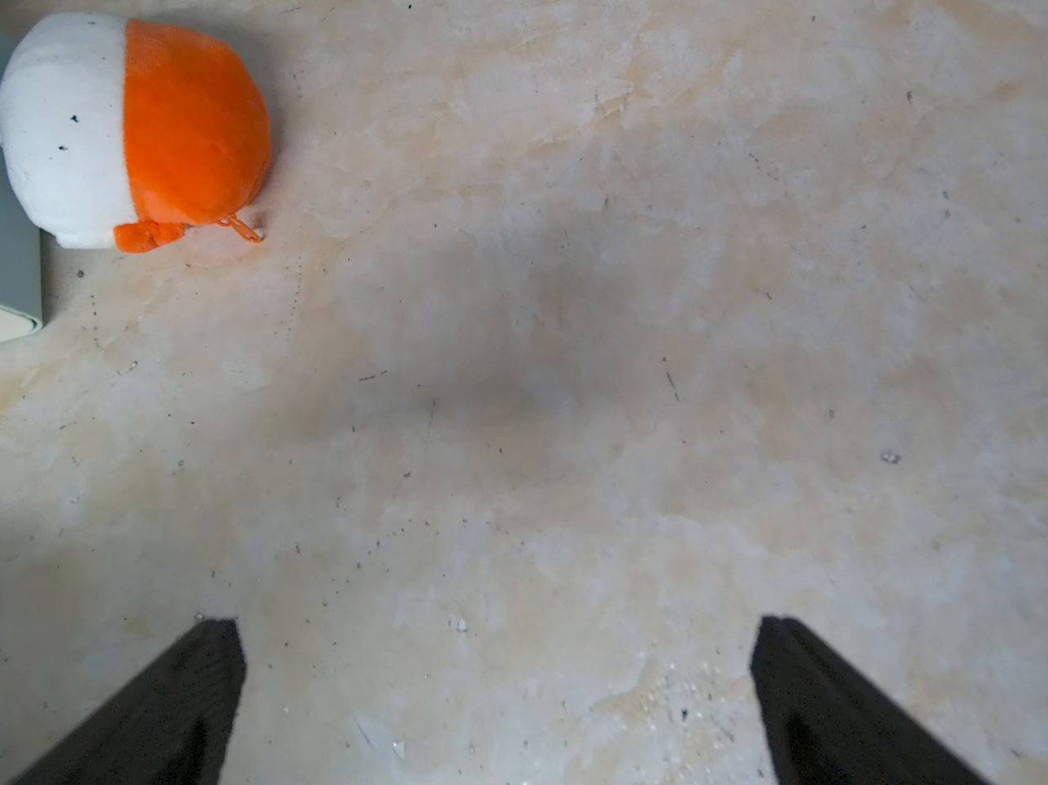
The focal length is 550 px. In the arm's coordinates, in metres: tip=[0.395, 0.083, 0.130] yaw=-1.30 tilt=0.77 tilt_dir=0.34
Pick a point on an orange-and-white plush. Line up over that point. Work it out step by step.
Orange-and-white plush: at (128, 104)
Spot straight below the gripper: (494, 587)
Error right in the image ≈ -0.130 m
Error up in the image ≈ 0.156 m
Image right, in the arm's axes = (cos(yaw), sin(yaw)) = (cos(-1.30), sin(-1.30)) = (0.267, -0.964)
Image up, in the arm's axes = (-sin(yaw), cos(yaw)) = (0.964, 0.267)
Move = error right × image right + error up × image up = -0.130 × (0.267, -0.964) + 0.156 × (0.964, 0.267) = (0.116, 0.167) m
Goal = tip + move = (0.395, 0.083) + (0.116, 0.167) = (0.511, 0.250) m
Distance to move = √(0.116² + 0.167²) = 0.203 m
Already lined up (within 0.02 m)? 0.203 ≥ 0.02, so no
